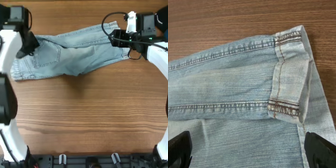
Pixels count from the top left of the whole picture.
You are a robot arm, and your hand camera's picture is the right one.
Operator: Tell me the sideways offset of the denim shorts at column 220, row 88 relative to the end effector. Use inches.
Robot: 1.6 inches to the left
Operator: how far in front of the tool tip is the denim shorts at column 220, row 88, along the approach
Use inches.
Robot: 4.0 inches
